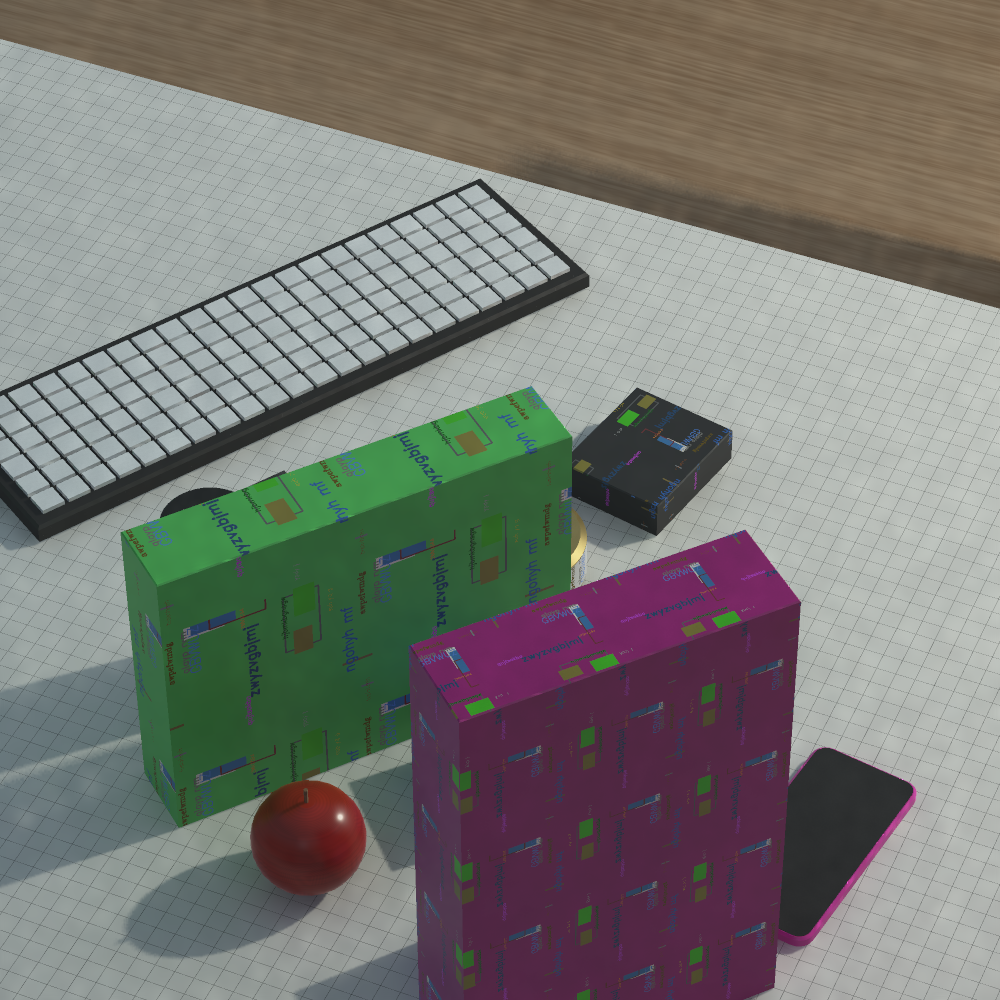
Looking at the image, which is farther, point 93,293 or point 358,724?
point 93,293

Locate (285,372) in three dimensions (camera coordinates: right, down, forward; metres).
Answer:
(-0.142, -0.084, 2.552)

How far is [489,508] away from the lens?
7.336ft

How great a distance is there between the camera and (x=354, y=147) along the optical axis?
2754mm

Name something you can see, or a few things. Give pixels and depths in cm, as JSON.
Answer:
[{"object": "phone", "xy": [833, 835], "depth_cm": 226.4}]

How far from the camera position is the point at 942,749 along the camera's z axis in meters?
2.325

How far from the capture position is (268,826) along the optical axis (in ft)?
7.254

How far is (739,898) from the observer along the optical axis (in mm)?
2120

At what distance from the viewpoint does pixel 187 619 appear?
7.125 feet

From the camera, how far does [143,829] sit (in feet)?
7.485

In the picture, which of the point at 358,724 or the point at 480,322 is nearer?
the point at 358,724

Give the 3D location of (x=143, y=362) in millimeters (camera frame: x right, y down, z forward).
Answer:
(-237, -91, 2560)

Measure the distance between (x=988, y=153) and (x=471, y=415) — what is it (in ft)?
5.816

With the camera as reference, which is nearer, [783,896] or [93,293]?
[783,896]

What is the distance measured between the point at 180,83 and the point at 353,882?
74.40 inches

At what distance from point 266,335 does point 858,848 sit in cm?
58.2

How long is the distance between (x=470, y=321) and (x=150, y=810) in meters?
0.468

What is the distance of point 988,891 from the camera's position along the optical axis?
224.3 centimetres
